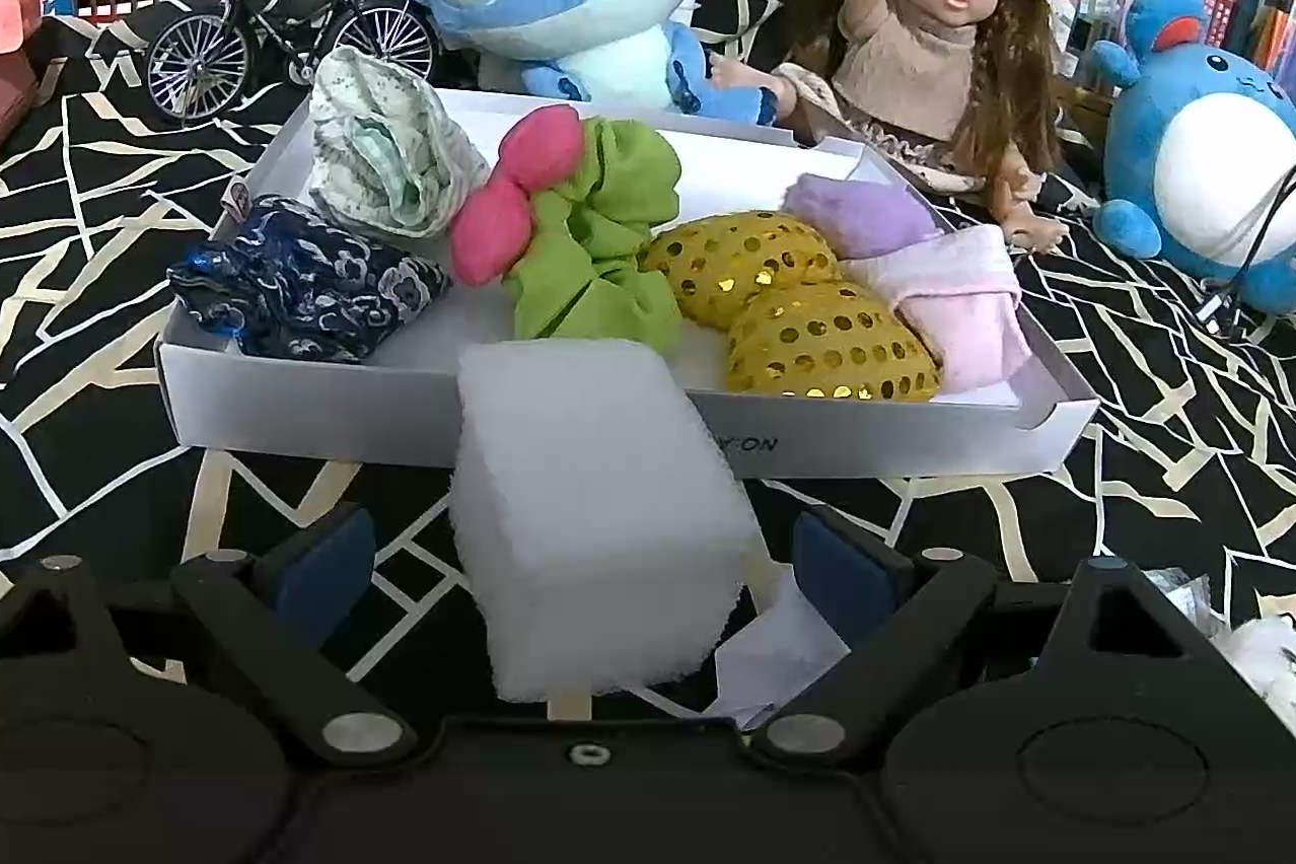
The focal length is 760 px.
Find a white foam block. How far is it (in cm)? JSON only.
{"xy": [606, 531], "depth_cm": 13.0}
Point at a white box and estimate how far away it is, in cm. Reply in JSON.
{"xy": [392, 408], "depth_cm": 19.1}
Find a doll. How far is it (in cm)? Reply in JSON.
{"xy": [923, 23], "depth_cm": 41.3}
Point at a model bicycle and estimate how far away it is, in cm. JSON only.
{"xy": [201, 60], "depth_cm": 36.8}
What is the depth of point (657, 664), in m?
0.153
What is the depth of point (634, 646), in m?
0.145
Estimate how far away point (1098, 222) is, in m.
0.470
